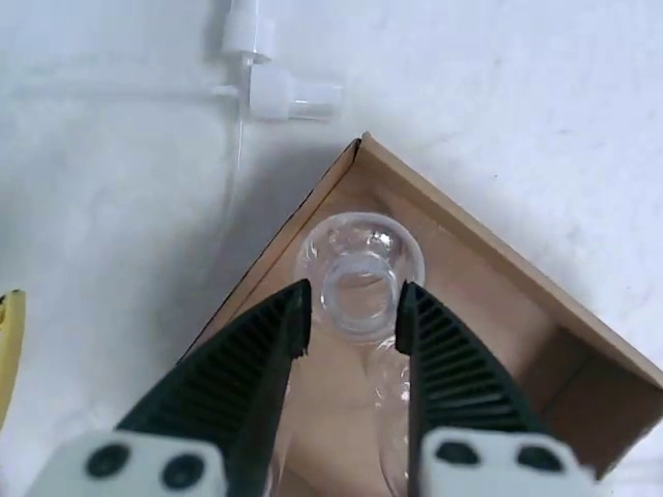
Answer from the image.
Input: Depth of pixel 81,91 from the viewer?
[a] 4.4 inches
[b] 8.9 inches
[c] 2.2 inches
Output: [b]
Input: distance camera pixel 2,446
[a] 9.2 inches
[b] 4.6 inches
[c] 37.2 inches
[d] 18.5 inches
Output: [a]
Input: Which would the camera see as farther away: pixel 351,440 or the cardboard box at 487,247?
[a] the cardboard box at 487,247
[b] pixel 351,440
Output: [b]
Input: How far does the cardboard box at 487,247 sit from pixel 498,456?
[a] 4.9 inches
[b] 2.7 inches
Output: [a]
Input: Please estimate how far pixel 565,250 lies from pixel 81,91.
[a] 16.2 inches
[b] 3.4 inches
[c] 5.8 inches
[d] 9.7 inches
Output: [d]
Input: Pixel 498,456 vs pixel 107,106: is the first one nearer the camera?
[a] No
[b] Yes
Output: [b]
